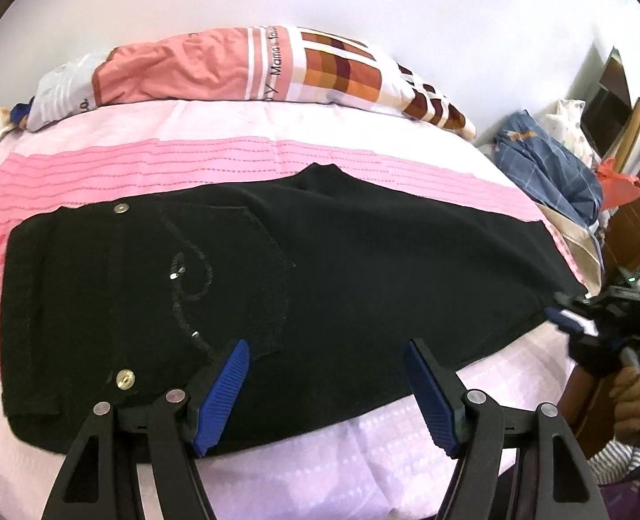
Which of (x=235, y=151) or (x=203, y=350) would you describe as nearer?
(x=203, y=350)

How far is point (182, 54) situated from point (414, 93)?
0.487 m

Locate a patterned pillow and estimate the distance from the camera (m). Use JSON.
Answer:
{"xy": [257, 66], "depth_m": 0.359}

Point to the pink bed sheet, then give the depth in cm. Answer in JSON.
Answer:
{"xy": [190, 159], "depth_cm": 26.1}

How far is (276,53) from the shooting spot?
1.186 feet

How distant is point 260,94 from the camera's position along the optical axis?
0.398 metres

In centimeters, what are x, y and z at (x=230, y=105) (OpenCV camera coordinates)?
(-14.5, -25.0, 37.2)

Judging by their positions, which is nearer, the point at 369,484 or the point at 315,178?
the point at 369,484

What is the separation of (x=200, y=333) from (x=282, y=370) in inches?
2.06

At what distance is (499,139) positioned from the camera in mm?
765

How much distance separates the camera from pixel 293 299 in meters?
0.179

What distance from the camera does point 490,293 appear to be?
24.4cm

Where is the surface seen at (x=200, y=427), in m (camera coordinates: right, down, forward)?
(-0.034, 0.046, 0.060)

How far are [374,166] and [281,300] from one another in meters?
0.257

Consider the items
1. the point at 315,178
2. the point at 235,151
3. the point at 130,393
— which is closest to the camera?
the point at 130,393

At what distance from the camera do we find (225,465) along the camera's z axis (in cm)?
10.9

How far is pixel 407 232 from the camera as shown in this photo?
0.254m

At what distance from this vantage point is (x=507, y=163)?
0.715 metres

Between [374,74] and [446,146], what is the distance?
0.221 m
